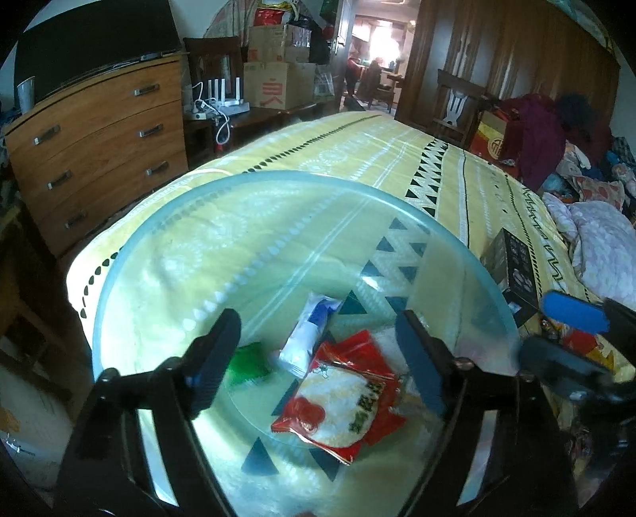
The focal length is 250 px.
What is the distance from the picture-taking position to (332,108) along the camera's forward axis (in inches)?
78.60

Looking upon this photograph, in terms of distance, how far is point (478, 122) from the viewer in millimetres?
1200

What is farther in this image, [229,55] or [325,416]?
[229,55]

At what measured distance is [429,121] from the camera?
62.12 inches

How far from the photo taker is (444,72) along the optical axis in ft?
4.199

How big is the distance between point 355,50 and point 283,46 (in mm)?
3422

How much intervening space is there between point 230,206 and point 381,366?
1.069ft

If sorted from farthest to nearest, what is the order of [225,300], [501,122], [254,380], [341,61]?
[341,61]
[501,122]
[225,300]
[254,380]

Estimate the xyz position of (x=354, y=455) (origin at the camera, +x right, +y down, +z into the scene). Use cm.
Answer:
(3.6, 17.7, 15.7)

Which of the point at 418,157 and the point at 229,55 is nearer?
the point at 418,157

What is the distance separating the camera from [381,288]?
32.8 cm

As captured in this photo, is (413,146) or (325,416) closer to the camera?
(325,416)

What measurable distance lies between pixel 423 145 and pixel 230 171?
75.1 cm

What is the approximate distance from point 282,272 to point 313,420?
0.627ft

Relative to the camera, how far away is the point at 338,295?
0.311 meters

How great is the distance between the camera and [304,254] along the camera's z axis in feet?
1.141

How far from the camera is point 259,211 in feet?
1.277

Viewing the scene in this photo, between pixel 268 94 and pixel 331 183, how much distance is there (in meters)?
1.329

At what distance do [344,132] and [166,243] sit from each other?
68.5 centimetres

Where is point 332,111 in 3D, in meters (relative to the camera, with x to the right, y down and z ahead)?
(0.175, -1.327, 1.997)

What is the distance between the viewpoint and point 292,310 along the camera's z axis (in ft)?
0.919

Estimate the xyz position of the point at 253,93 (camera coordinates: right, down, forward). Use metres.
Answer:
(-0.373, -0.993, 1.249)

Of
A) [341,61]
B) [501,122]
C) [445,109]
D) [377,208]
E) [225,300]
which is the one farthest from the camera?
[341,61]
